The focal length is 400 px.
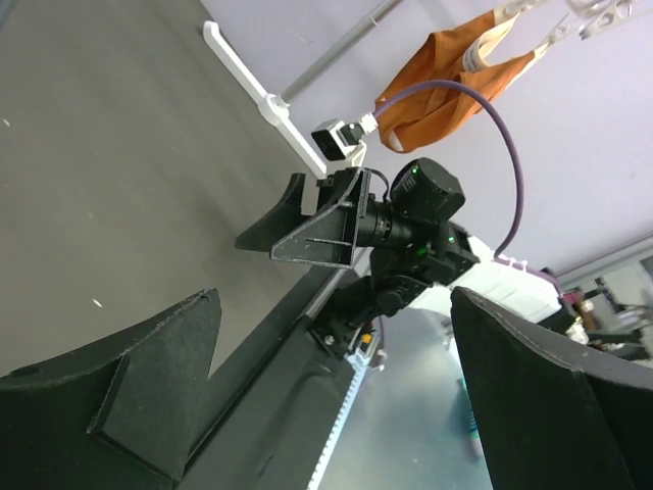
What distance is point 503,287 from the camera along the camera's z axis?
1.767 ft

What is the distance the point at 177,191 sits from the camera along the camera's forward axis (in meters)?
0.482

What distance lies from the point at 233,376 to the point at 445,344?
0.589 metres

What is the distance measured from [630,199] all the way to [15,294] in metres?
0.898

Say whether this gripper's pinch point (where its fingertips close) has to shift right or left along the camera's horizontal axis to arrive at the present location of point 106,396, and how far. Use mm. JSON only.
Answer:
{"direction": "left", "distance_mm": 45}

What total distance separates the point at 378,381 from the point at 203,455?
0.322 m

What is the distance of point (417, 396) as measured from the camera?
2.238ft

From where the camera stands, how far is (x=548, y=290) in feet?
1.855

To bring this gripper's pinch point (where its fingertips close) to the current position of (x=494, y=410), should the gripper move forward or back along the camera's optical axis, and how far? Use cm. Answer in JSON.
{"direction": "back", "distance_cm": 4.1}

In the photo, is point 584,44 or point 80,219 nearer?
point 80,219

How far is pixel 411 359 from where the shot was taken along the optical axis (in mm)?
727

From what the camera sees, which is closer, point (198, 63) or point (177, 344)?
point (177, 344)

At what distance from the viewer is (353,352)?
0.593m

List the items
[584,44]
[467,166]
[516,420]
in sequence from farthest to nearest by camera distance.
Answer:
[467,166], [584,44], [516,420]

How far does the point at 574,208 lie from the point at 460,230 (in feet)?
1.221

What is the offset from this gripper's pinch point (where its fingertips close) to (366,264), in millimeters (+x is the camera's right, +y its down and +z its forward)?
(68, 18, 631)

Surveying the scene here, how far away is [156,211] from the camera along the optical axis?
17.45 inches

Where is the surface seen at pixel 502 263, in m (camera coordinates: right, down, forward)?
(0.229, 0.024, 0.532)

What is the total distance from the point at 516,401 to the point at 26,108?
47.3 cm

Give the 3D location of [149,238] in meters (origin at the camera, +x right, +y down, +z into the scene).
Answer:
(-0.192, -0.008, 0.419)

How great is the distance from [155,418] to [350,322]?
1.633 ft

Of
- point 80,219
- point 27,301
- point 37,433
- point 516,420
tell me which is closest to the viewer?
point 37,433

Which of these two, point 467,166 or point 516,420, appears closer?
point 516,420

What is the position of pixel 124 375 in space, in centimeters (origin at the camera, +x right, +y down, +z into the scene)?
(-4.3, 2.7, 8.3)

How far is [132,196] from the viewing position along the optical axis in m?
0.427

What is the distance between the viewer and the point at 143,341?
0.093 meters

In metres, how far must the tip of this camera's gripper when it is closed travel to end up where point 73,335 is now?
0.272
